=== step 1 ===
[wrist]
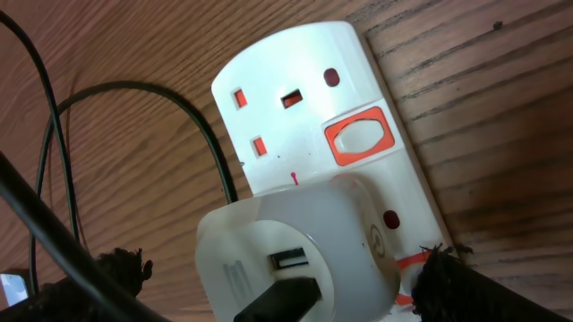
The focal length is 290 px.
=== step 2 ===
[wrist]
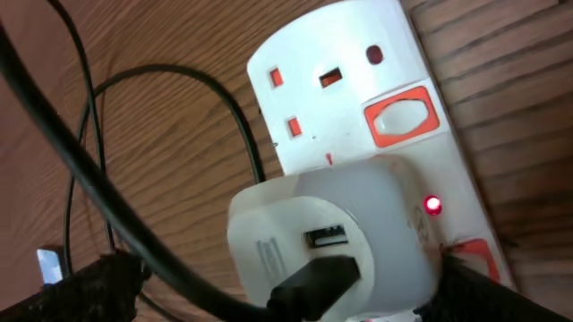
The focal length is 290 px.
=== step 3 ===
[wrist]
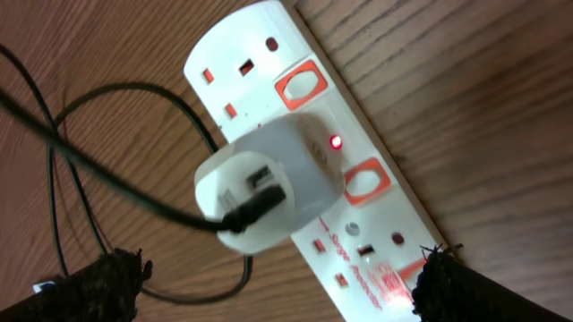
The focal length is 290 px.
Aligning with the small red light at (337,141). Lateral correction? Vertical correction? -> 0.025 m to the right / 0.022 m up
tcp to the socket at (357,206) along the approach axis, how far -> ~0.046 m
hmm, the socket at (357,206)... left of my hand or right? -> Right
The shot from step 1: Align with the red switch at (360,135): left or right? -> Right
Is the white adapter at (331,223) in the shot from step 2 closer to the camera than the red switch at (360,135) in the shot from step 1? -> Yes
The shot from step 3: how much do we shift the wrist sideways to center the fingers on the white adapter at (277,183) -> 0.002 m to the left
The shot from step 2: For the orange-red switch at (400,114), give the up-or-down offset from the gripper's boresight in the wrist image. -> 0.044 m up
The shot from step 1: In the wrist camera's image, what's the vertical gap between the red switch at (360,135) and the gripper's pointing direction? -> 0.036 m up
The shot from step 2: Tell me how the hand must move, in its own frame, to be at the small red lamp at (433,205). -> 0.050 m to the right / 0.017 m up / 0.010 m forward
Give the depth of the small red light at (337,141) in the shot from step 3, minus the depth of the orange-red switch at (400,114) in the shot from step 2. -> 0.039 m
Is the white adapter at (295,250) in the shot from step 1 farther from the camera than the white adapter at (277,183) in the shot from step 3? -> No
